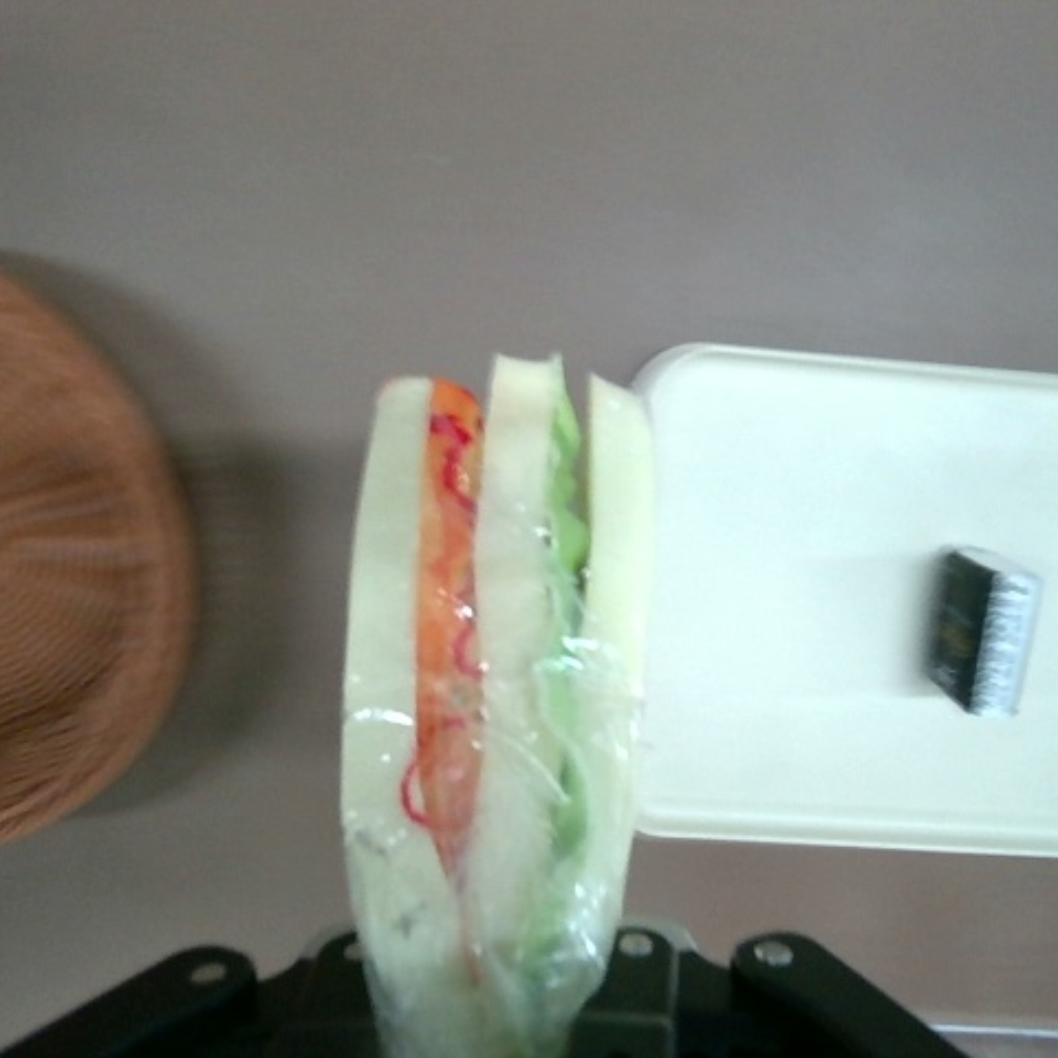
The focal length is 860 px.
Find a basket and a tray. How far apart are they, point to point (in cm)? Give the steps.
Basket: pixel (29, 552), depth ≈ 42.0 cm
Tray: pixel (834, 662), depth ≈ 45.8 cm
Offset across the image ≈ 41.1 cm
Depth offset = 45.8 - 42.0 = 3.8 cm
Distance = √(offset across the image² + depth offset²) = √(41.1² + 3.8²) = 41.3 cm
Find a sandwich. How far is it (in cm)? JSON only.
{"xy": [494, 708], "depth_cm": 11.2}
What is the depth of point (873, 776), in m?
0.473
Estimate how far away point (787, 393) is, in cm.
42.8
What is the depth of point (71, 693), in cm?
42.9
